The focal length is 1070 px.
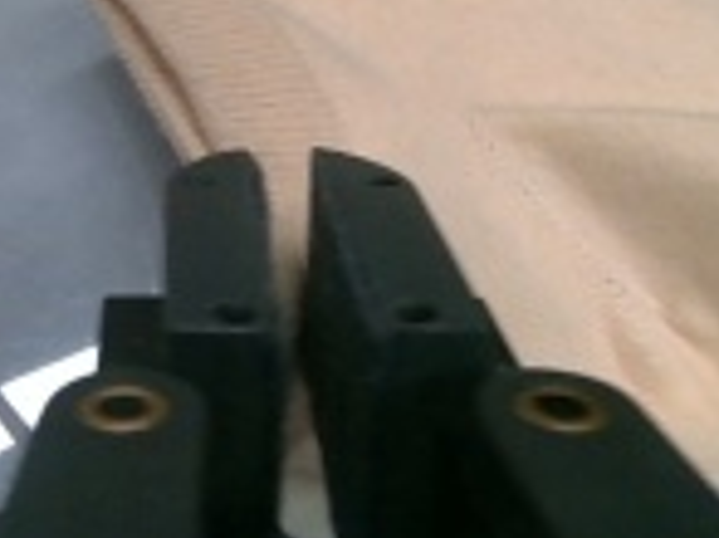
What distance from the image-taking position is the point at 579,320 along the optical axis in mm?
125

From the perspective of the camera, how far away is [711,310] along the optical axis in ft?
0.43

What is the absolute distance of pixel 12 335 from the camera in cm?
12.2

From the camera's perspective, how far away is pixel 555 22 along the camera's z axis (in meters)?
0.15

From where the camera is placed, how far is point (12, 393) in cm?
11.9

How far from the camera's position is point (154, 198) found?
13.5 centimetres

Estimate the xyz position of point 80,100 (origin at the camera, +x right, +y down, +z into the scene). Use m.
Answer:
(-0.038, -0.023, 0.139)

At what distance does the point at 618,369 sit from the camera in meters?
0.12

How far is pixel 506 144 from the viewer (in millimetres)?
138

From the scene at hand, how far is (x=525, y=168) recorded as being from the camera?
13.6 cm

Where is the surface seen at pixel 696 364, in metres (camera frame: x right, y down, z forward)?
(0.037, 0.010, 0.128)
